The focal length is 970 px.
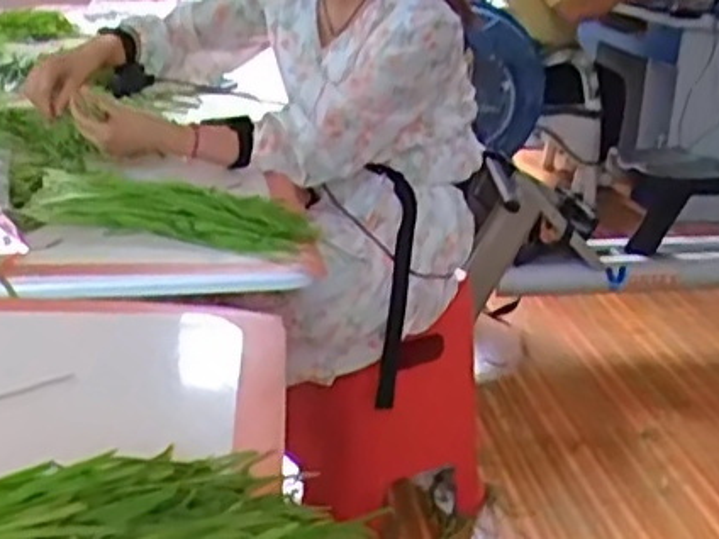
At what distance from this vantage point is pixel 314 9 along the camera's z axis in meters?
1.394

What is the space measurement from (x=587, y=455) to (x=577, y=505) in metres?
0.237

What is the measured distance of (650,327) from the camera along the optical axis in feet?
9.278

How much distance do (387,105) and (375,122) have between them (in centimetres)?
3.8

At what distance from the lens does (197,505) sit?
1.787 feet

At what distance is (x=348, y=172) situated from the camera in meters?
1.439

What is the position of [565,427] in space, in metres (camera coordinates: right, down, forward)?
(0.471, 0.363, 2.197)

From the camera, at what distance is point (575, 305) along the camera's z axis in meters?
2.676

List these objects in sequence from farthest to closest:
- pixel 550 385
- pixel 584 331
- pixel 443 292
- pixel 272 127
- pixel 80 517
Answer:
pixel 584 331, pixel 550 385, pixel 443 292, pixel 272 127, pixel 80 517

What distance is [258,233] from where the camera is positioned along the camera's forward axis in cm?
108.7

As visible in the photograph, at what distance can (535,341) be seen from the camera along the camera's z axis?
9.048ft

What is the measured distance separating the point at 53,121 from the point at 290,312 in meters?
0.435

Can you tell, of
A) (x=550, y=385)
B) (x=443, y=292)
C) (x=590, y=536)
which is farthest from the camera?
(x=550, y=385)

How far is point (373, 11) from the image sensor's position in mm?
1335

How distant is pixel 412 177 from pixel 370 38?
26.9 cm

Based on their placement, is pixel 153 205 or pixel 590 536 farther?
pixel 590 536

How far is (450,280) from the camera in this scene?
1.615 metres

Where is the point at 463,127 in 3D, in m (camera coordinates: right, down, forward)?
(0.168, -0.228, 1.551)

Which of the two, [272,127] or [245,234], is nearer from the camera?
[245,234]

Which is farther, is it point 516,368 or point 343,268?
point 516,368

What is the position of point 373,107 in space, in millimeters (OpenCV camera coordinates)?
(20, -226, 1353)

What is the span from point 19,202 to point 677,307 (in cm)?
215.4

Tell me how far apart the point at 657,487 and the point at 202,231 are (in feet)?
4.214
